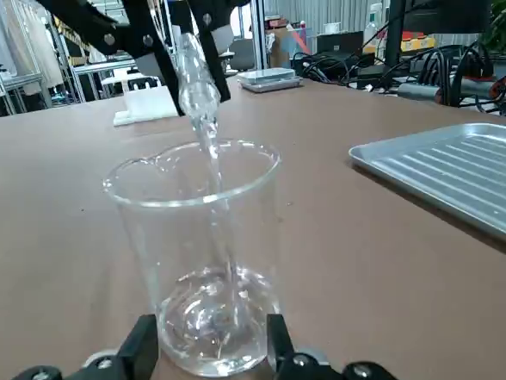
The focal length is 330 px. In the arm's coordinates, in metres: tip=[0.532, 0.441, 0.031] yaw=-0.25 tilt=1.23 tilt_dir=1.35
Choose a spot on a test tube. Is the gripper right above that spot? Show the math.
Test tube: at (194, 81)
Going straight down, the gripper lands at: (216, 339)
Error right in the picture ≈ -0.001 m
Error up in the picture ≈ 0.095 m
Picture right, in the arm's axes = (cos(yaw), sin(yaw)) = (cos(-0.25), sin(-0.25)) = (0.969, -0.247)
Picture up, in the arm's axes = (-sin(yaw), cos(yaw)) = (0.247, 0.969)
Move = error right * picture right + error up * picture up = -0.001 * (0.969, -0.247) + 0.095 * (0.247, 0.969) = (0.022, 0.092) m
New position = tip + move = (0.532, 0.441) + (0.022, 0.092) = (0.554, 0.533) m
Distance to move = sqrt(0.022^2 + 0.092^2) = 0.095 m
Lined up (within 0.02 m)? 0.095 >= 0.02, so no
